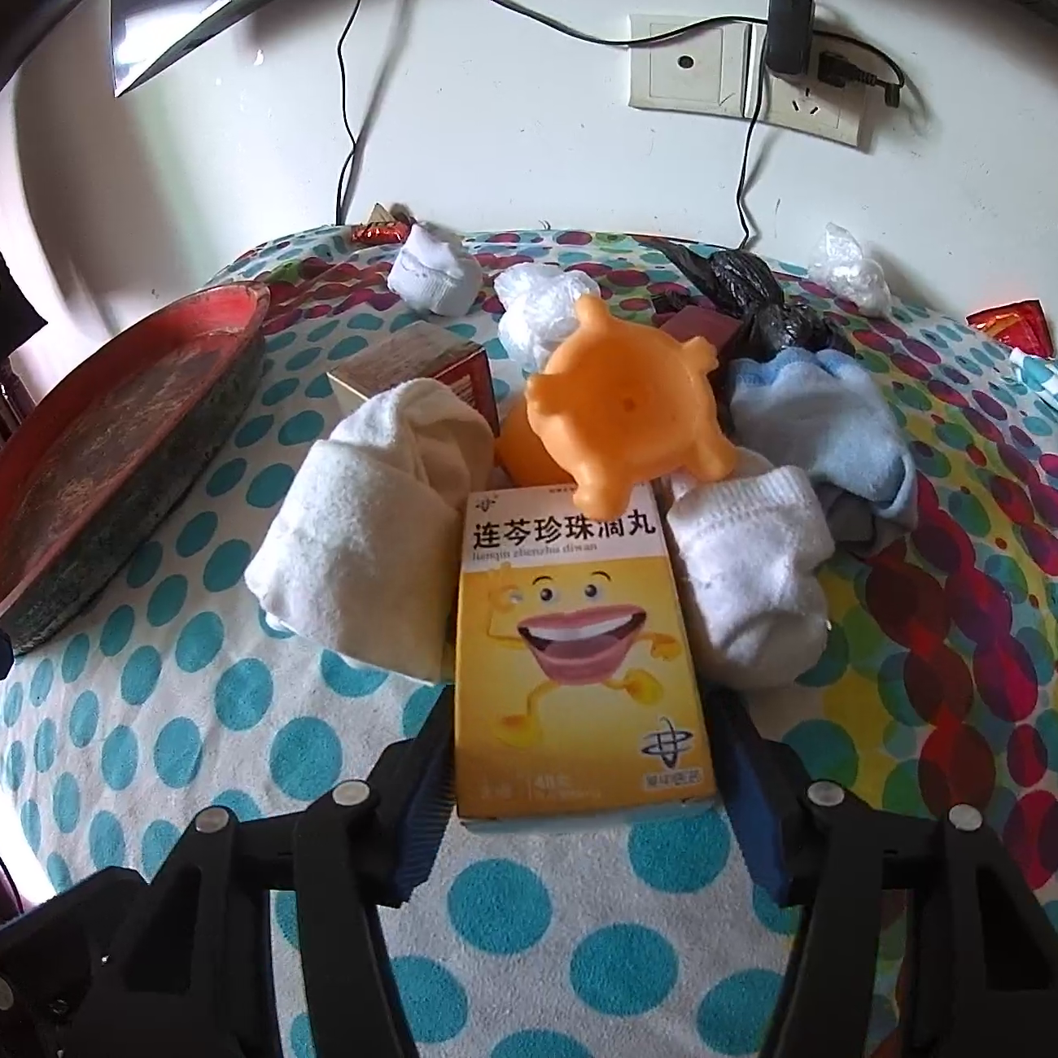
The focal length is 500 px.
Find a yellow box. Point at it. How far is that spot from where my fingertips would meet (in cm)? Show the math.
Where the fingertips would meet: at (590, 700), depth ≈ 12.9 cm
Yellow box: at (580, 652), depth ≈ 10.4 cm
Forward = object depth − fingertip depth = 10.4 − 12.9 = -2.5 cm
Right of the fingertips ≈ -0.2 cm
Down from the fingertips ≈ -1.8 cm
Distance = √(forward² + right² + down²) = √((-2.5)² + (-0.2)² + (-1.8)²) = 3.1 cm
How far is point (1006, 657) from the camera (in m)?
0.130
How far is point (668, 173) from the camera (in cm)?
29.7
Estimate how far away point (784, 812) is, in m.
0.066
